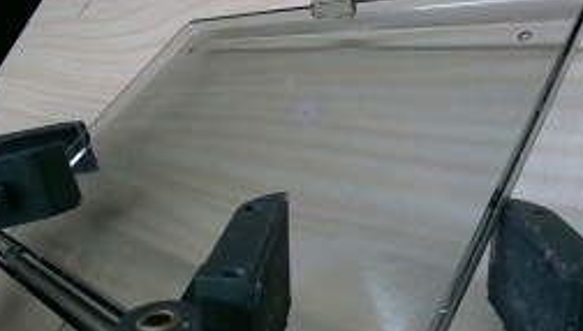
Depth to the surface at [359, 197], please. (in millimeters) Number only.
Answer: 155
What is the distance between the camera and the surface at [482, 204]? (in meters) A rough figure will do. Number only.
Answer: 0.13
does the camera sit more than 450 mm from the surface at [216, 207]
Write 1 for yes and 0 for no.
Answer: 0
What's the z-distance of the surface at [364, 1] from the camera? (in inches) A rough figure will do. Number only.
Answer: 8
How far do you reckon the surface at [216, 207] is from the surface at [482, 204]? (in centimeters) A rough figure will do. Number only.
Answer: 11
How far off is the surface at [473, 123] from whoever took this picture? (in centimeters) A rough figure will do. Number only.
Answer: 14
